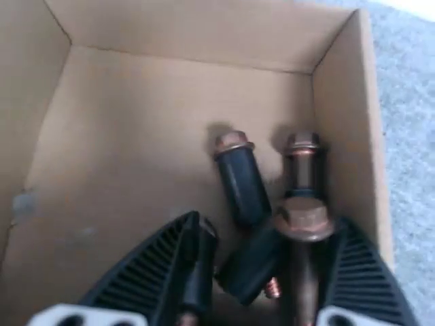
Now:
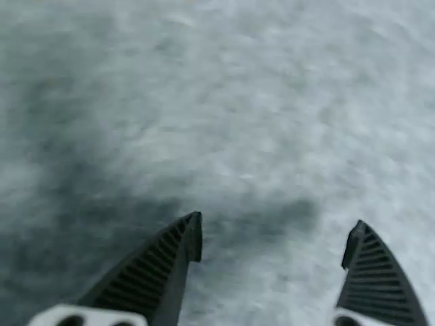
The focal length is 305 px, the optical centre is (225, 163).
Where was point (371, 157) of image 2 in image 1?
out of view
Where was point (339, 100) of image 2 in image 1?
out of view
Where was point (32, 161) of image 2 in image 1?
out of view
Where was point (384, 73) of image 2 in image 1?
out of view
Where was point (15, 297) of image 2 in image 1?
out of view
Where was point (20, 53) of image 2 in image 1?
out of view
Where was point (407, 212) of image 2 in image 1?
out of view
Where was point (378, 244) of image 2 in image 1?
on the gripper
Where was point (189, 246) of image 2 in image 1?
on the gripper
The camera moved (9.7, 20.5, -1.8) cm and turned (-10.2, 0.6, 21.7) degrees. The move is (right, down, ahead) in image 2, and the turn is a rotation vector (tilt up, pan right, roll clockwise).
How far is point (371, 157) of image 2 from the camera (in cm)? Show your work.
Same point in image 1: out of view, so can't triangulate
Estimated depth ~ 14.0 cm
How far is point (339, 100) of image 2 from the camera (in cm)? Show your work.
Same point in image 1: out of view, so can't triangulate
Estimated depth ~ 14.4 cm
